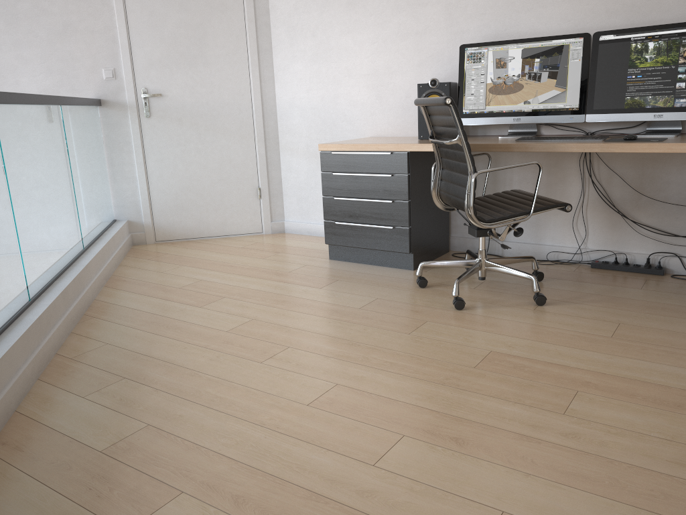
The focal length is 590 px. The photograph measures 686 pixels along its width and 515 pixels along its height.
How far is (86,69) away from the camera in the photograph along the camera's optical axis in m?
4.25

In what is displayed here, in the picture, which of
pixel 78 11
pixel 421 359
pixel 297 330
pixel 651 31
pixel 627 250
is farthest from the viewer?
pixel 78 11

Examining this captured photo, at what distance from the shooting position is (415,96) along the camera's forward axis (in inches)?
153

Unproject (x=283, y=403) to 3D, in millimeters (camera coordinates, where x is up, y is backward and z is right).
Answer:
(-500, -2039, -203)

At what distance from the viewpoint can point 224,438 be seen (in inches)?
72.5

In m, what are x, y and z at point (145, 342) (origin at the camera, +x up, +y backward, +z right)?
(-0.38, -2.64, -0.88)

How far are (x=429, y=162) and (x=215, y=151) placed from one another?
1805 mm

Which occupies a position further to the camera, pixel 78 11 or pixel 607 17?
pixel 78 11

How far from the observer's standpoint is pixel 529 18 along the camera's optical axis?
337 cm

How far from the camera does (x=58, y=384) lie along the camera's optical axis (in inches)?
89.2

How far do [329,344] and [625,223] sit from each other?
1.91 metres

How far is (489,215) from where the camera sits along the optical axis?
9.35 feet

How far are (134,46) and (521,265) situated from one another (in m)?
3.08

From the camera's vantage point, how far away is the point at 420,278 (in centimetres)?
320

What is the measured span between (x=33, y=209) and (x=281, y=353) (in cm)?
137

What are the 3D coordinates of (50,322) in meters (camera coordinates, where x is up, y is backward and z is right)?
(-0.28, -2.57, -1.27)

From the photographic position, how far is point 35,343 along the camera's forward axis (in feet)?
7.77

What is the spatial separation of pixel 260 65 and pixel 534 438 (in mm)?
3551

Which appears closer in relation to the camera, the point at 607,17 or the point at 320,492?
the point at 320,492

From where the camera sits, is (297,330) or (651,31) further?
(651,31)

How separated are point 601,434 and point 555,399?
0.74 feet

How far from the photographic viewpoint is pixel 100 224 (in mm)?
4061

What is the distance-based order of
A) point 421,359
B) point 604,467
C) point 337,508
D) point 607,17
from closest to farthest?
1. point 337,508
2. point 604,467
3. point 421,359
4. point 607,17
